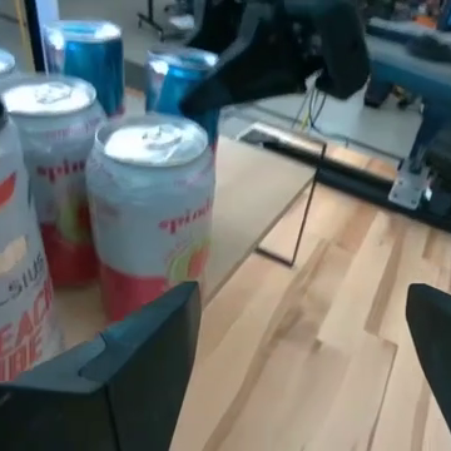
> How far does the red Raspberry Lime can at x=51, y=100 lie from the point of view of this shot?
Around 214mm.
> How far ahead of your fingertips is the silver-and-blue can at x=84, y=55, counting only the way the gripper faces?
Around 187mm.
> Is the target, the silver-and-blue can at x=84, y=55, left or right of where the fingers are?
Left.
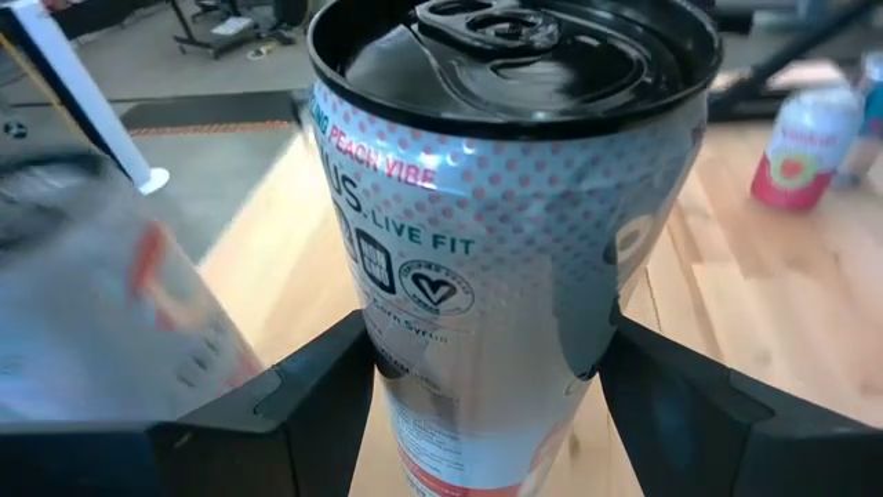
> How far does the dark lid at x=553, y=69 lie from the point of view of this shot?
Around 66mm.
> How far ahead of your fingertips is the can at x=124, y=347, counting only the way the gripper faces?
Around 8mm.
> Is the target, the can at x=124, y=347, left or right of where the fingers are?
Left.
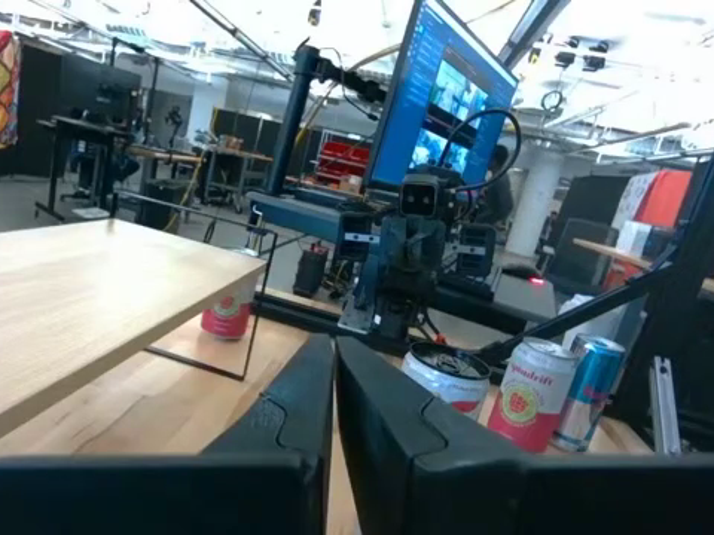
> How far does the white-and-red can at x=442, y=369 lie from the point of view of this shot?
Around 308mm.
> Is the target, the white-and-red can at x=442, y=369, left or right of where the fingers are?
Right.
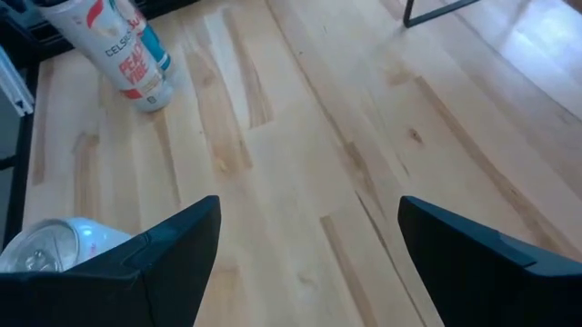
> How far does the can at x=87, y=21 lie from the point of view of this shot?
Around 273mm.
> Is the target, the can at x=87, y=21, left or right of where the fingers are?
Left.
